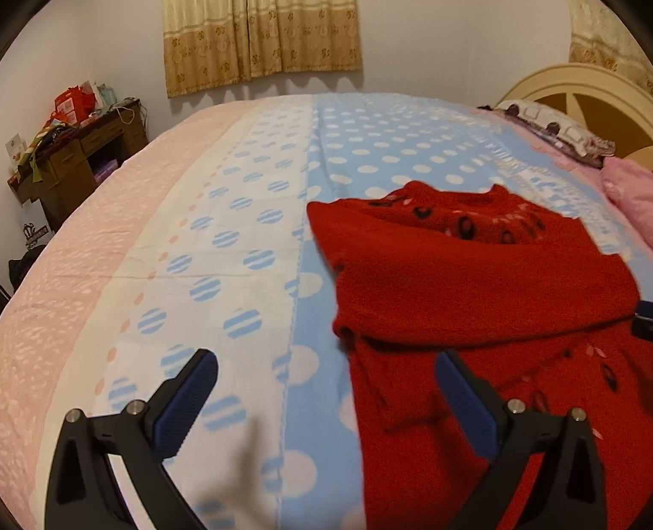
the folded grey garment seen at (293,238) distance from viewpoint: not visible
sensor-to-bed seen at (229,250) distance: 25.3 cm
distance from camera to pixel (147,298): 20.6 cm
